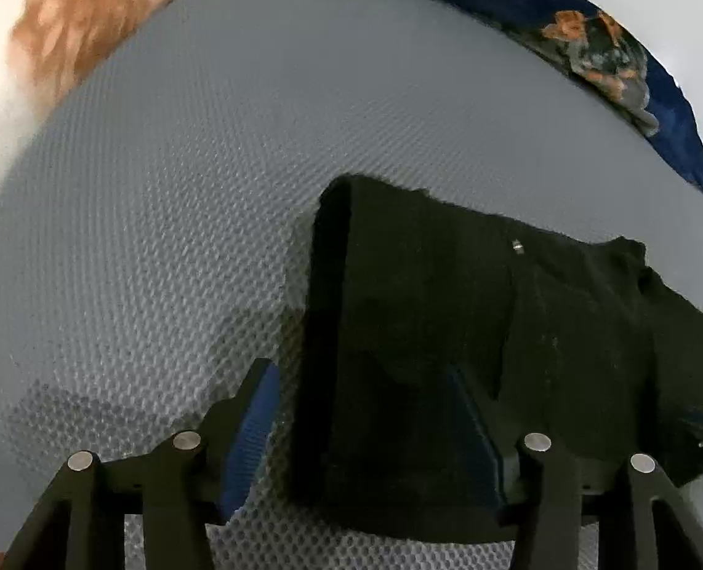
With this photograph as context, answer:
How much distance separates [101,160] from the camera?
184mm

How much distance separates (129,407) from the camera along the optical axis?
147mm

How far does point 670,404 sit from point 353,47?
1.404ft

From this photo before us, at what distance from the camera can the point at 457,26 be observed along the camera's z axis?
38.3cm

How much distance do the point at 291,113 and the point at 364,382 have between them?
190 millimetres

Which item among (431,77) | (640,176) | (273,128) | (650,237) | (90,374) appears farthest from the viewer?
(640,176)

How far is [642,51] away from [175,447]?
0.721 metres

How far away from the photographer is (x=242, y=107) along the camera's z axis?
230mm

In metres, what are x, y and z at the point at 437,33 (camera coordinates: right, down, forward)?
(0.098, -0.287, 0.356)

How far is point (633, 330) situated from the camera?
0.246 m

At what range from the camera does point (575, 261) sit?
245mm

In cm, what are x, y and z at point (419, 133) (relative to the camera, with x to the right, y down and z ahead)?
(5.2, -11.7, 27.2)

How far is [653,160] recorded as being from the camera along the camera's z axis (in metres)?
0.465

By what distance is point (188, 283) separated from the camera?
17.8 cm

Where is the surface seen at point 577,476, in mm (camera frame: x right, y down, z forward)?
(46, 40, 61)

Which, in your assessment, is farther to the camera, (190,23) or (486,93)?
(486,93)

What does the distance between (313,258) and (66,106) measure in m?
0.209

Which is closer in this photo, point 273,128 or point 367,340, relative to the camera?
point 367,340

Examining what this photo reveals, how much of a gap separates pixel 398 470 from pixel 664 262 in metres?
0.429

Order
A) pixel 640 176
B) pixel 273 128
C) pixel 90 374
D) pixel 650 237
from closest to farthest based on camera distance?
pixel 90 374, pixel 273 128, pixel 650 237, pixel 640 176

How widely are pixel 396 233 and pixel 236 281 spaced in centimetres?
8.4

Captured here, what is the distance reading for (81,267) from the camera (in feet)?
0.529

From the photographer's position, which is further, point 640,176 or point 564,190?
point 640,176
